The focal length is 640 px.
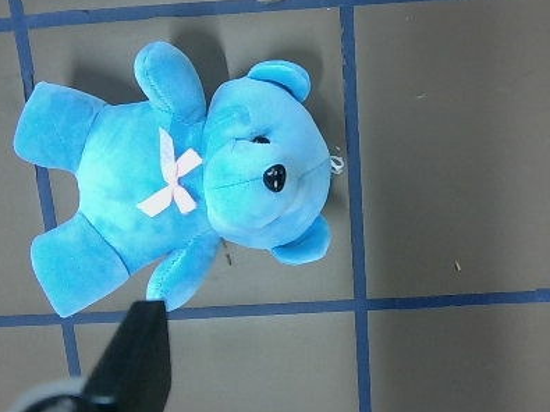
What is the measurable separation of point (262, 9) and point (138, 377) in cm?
37.0

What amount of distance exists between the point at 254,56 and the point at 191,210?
12.1cm

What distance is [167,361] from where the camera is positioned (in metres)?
0.143

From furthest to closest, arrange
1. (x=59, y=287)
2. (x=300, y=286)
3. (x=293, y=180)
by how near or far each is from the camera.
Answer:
(x=300, y=286) > (x=59, y=287) > (x=293, y=180)

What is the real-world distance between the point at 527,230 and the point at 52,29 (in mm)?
378

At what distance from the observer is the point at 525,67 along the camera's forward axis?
17.55 inches

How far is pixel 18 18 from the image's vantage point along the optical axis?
18.33 inches

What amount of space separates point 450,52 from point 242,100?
0.507 feet

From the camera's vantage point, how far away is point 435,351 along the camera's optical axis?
1.652 feet

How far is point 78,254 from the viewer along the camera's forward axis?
43.4 cm

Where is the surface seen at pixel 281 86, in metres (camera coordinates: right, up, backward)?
(0.005, 0.083, -0.442)

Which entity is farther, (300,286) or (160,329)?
(300,286)

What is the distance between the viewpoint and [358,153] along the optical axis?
47.0 cm

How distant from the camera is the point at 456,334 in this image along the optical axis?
49.9cm

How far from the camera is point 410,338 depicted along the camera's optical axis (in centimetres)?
50.3

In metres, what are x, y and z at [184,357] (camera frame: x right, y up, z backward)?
(-0.071, -0.118, -0.521)

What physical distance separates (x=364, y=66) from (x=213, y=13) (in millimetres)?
114

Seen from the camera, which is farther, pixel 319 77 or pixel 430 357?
pixel 430 357

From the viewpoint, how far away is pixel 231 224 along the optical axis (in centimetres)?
40.6

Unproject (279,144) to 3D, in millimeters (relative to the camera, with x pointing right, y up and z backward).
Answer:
(3, 40, -410)

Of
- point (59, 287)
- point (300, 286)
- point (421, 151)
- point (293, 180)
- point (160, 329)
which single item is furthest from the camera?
point (300, 286)

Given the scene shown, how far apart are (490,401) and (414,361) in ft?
0.227

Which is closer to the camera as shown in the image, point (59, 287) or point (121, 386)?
point (121, 386)
